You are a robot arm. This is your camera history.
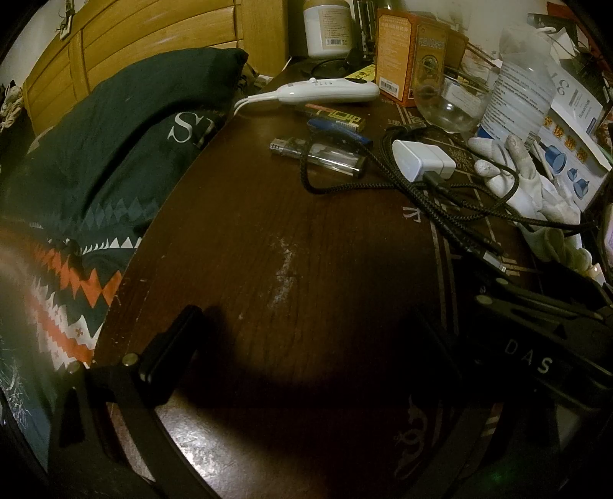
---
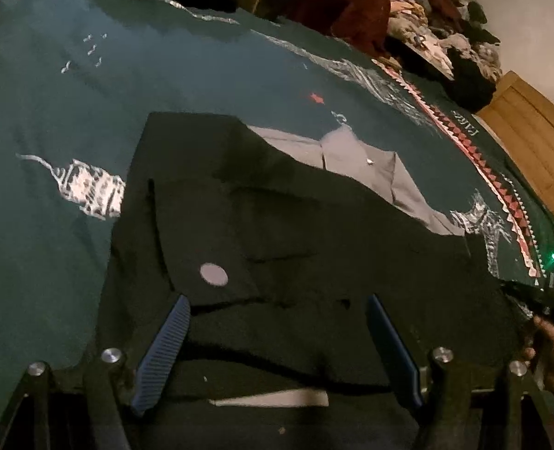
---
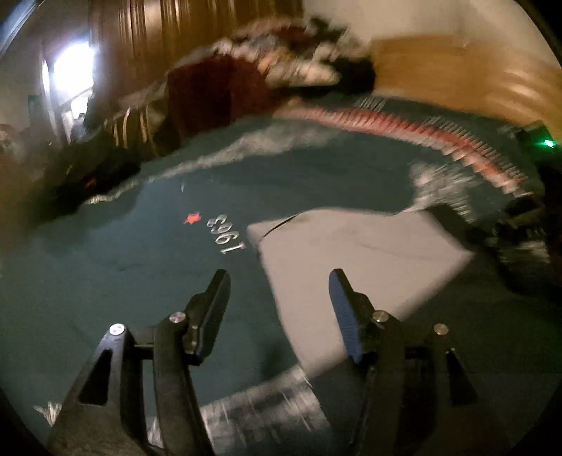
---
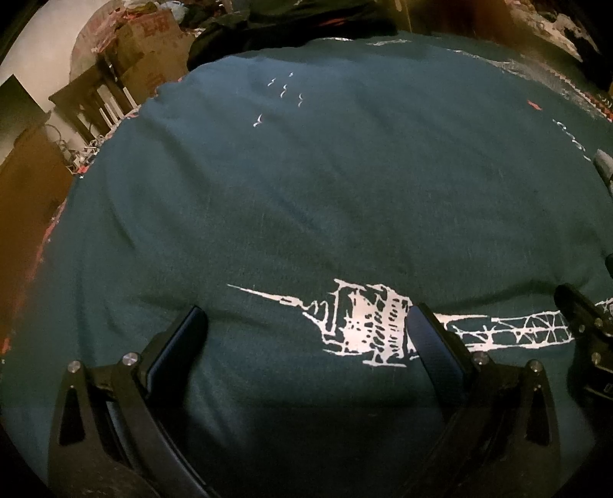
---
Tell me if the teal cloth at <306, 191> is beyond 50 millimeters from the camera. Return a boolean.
true

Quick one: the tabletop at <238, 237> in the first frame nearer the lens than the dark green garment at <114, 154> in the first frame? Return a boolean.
true

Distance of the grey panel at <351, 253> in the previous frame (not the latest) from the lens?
204 millimeters

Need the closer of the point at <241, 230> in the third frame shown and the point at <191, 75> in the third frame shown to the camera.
the point at <241, 230> in the third frame shown

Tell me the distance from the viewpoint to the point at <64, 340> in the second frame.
104 millimeters

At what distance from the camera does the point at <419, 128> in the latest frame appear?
135 millimeters

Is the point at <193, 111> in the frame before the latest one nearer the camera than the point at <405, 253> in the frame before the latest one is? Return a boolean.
false

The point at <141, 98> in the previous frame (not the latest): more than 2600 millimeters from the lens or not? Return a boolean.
false

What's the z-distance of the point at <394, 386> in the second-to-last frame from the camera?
41 millimeters

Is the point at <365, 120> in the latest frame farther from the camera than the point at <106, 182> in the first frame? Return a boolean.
false

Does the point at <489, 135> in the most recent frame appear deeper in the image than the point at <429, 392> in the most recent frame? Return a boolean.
true

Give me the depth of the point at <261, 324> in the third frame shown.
184 millimeters

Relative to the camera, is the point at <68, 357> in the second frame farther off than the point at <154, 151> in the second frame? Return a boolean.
false

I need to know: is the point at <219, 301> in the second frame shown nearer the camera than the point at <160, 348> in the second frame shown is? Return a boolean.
false

